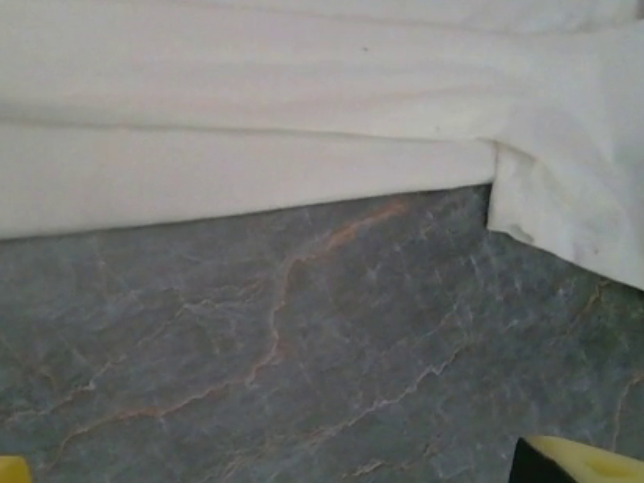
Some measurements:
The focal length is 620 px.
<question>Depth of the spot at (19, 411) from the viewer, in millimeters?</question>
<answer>215 millimeters</answer>
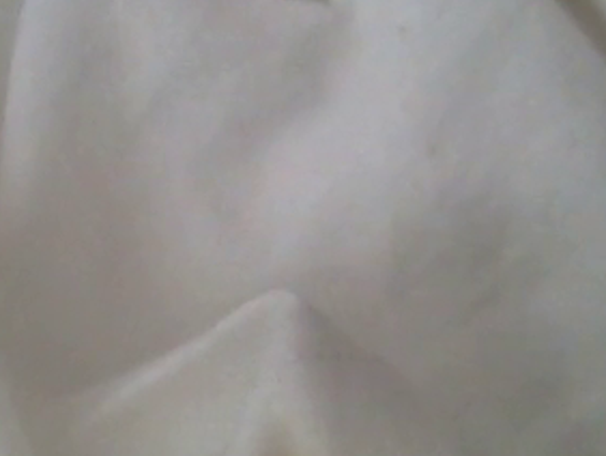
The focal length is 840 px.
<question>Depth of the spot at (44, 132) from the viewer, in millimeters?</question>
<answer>118 millimeters</answer>
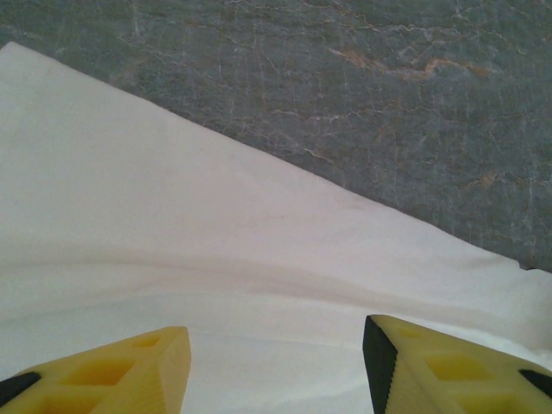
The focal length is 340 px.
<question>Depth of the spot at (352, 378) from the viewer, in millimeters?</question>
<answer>238 millimeters</answer>
